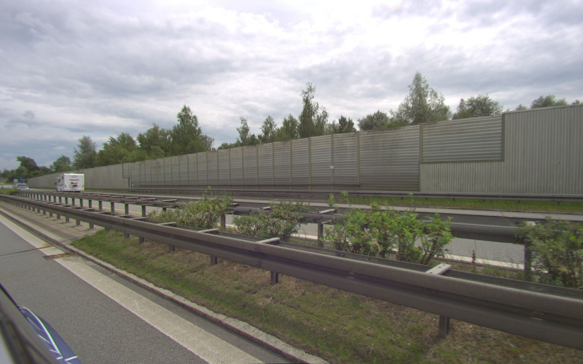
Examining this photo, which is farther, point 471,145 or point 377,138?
point 377,138

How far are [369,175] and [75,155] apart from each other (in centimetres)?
8270

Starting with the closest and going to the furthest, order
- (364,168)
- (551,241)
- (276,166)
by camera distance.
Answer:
(551,241)
(364,168)
(276,166)

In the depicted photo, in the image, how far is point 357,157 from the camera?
66.2 feet

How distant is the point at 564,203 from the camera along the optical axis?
12911 mm

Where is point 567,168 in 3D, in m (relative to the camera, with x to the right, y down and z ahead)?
(12.66, -0.55, 13.69)

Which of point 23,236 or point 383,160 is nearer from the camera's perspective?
point 23,236

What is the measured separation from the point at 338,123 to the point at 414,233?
51129 mm

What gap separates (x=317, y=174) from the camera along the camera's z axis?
73.2 feet

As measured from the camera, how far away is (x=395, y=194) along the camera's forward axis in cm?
1710

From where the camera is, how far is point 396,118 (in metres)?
35.2

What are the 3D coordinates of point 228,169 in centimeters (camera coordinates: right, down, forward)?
(-574, -114, 2963)

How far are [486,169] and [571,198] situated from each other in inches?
148

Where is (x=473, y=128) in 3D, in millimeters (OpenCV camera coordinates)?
(9845, -2687, 15964)

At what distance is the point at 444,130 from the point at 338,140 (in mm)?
6665

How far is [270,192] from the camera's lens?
2367 centimetres

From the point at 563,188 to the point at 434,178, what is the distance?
17.7 ft

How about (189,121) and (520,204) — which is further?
(189,121)

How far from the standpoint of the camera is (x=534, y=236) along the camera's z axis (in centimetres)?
304

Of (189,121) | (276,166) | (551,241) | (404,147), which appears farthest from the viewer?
(189,121)

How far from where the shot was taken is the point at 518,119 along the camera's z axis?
48.3 ft

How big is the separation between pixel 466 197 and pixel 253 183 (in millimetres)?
17205

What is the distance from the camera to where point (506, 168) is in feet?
49.4
